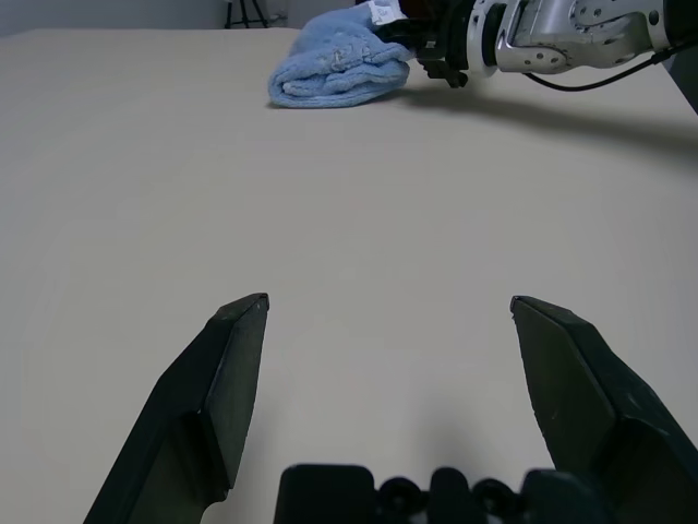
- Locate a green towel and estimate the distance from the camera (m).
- I can't tell, because I don't see any green towel.
- Please compute the straight-line distance between the towel at [337, 72] and the spot at [549, 231]. Use m. Use a full sentence.
- The towel at [337, 72] and the spot at [549, 231] sit about 0.284 m from each other.
